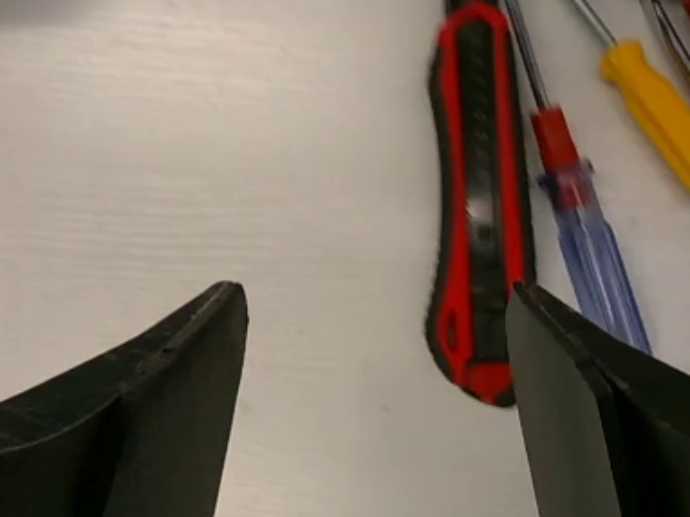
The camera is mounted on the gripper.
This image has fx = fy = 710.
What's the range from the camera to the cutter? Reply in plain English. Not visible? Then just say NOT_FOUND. Around 25.1 cm.
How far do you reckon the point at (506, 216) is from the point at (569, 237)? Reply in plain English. ~2.7 cm
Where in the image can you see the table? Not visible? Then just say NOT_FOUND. (73, 94)
